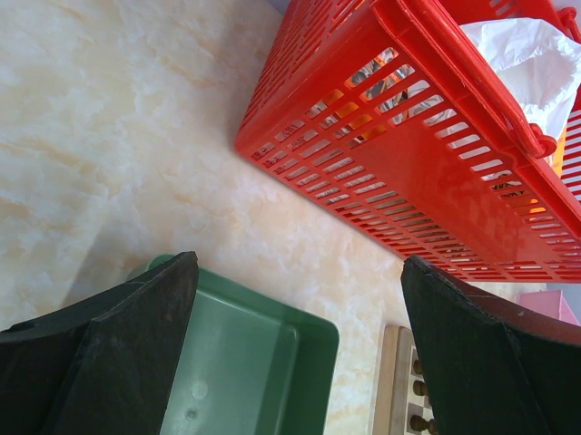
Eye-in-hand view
### What's the camera's distance to point 180,372?
[A] 43.1 centimeters [B] 28.4 centimeters [C] 18.6 centimeters [D] 65.6 centimeters
[B] 28.4 centimeters

### I'd like the distance from the camera to point 483,339.
[A] 8.2 centimeters [B] 4.0 centimeters
[A] 8.2 centimeters

### Point 14,203 is how far from the camera?
[A] 24.5 centimeters [B] 40.6 centimeters [C] 14.8 centimeters
[A] 24.5 centimeters

### How long would a straight line from point 493,310 to point 14,203 be?
[A] 29.4 centimeters [B] 13.9 centimeters [C] 130.8 centimeters [D] 62.0 centimeters
[A] 29.4 centimeters

### What's the distance to point 432,176 from the camera position?
[A] 61.8 centimeters [B] 126.7 centimeters [C] 14.7 centimeters [D] 30.2 centimeters
[D] 30.2 centimeters

### Check whether the distance from the camera to point 516,129 is below 40 centimeters.
[A] Yes [B] No
[A] Yes

### i need the depth for point 349,256
[A] 12.6 centimeters [B] 19.1 centimeters [C] 44.0 centimeters [D] 29.0 centimeters
[C] 44.0 centimeters

